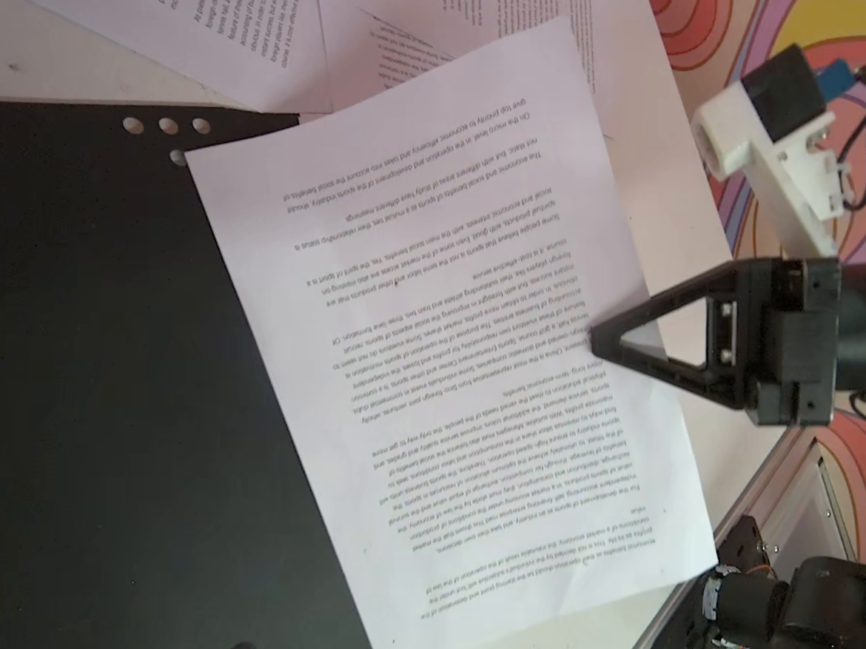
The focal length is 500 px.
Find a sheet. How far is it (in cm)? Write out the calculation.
Pixel: (423, 223)
Edges: (287, 420), (644, 290)
Size in the image = sqrt((644 - 287)**2 + (420 - 290)**2) = 380 px
Actual size ~ 20.8 cm
Distance = focal length * actual size / size in the image = 500 * 20.8 / 380 = 27.4 cm
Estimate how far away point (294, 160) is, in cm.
27.5
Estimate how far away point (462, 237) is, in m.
0.27
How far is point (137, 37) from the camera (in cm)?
25.2
